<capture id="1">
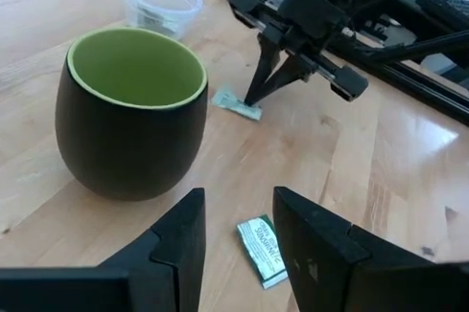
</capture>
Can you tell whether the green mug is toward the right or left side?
left
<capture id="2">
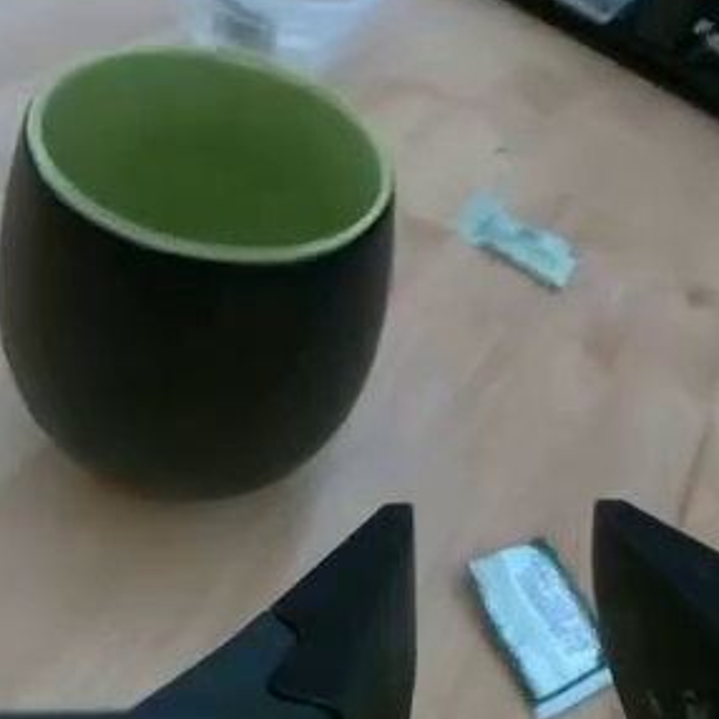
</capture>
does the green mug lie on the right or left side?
left
